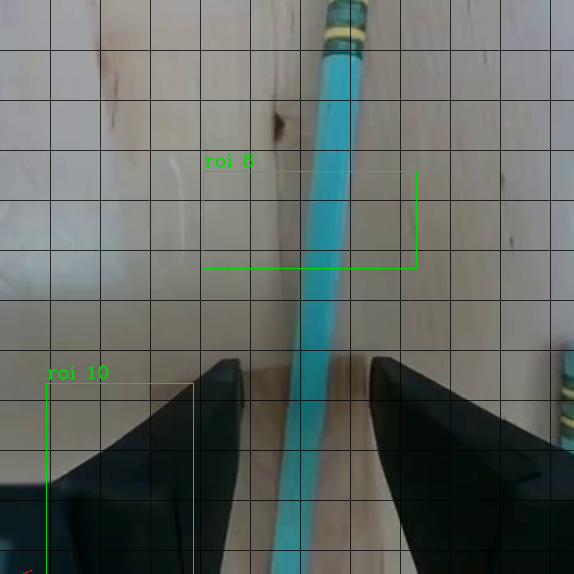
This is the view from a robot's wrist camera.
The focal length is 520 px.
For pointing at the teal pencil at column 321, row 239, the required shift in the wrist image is up.
